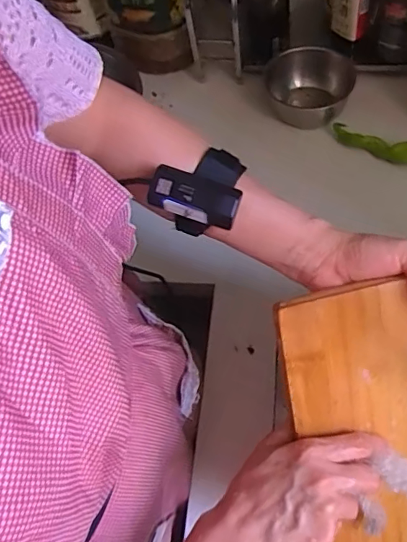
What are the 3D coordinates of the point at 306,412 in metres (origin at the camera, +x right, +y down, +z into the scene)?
(0.089, 0.119, 0.415)

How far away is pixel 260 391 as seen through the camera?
723 millimetres

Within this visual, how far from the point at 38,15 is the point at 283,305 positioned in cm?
25.5

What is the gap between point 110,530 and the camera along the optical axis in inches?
16.14

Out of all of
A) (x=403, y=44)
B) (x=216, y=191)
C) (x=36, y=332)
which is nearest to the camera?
(x=36, y=332)

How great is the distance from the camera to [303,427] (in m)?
0.418

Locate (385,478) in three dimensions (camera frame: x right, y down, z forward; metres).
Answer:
(0.153, 0.172, 0.400)

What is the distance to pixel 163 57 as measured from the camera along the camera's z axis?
883 mm

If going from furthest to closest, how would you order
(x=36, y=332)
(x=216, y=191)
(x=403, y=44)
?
(x=403, y=44) > (x=216, y=191) > (x=36, y=332)

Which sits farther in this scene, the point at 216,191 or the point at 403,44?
the point at 403,44

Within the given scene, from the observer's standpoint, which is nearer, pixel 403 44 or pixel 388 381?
pixel 388 381

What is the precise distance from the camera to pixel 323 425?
41.9 cm

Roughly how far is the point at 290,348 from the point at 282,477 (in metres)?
0.100

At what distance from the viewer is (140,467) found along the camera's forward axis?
42.9 cm

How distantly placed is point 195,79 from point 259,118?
0.440 feet

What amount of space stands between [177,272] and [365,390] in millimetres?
382

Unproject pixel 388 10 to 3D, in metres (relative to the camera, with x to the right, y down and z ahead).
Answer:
(0.289, -0.407, 0.728)

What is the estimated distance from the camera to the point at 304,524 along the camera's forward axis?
1.220ft

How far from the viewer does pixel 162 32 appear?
83.7 centimetres

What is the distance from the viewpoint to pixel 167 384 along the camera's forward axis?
1.589 ft

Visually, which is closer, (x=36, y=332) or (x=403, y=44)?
(x=36, y=332)

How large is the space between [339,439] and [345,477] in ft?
0.097

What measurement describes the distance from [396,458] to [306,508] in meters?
0.089
